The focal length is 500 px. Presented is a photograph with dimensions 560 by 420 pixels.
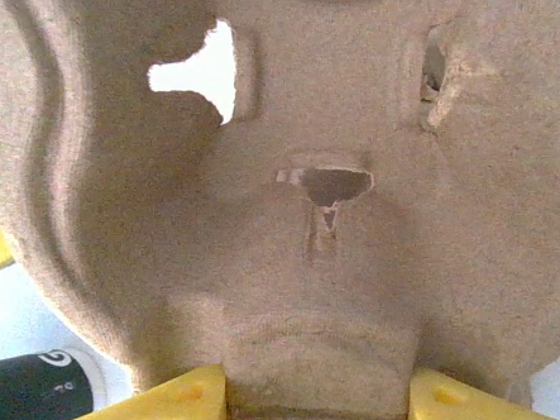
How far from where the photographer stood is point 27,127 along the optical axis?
0.247 feet

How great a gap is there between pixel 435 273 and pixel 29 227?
7.1 centimetres

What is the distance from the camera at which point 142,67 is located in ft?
0.284

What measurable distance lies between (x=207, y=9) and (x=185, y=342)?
0.210 ft

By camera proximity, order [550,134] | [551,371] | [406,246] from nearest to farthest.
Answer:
1. [550,134]
2. [406,246]
3. [551,371]

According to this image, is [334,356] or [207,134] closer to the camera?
[334,356]

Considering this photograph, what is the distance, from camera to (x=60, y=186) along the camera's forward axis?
80 millimetres

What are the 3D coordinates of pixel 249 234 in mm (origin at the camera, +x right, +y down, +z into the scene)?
(-6, 5, 100)

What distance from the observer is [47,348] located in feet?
1.269

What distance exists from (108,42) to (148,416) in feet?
0.187

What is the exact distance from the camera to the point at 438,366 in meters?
0.091

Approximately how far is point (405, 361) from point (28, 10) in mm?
79

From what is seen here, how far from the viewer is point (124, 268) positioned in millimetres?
90

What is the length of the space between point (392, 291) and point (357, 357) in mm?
14

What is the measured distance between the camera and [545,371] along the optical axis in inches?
8.38

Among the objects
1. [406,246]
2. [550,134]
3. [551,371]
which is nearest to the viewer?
[550,134]

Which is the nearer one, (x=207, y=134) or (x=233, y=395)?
(x=233, y=395)

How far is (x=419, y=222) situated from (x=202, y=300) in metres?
0.046

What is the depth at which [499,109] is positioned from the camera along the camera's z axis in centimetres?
8.3

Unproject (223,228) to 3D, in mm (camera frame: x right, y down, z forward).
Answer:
(-11, 4, 102)

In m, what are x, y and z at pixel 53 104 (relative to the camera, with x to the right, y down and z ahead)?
(-0.034, -0.016, 0.076)

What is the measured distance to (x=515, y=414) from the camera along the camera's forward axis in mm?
70
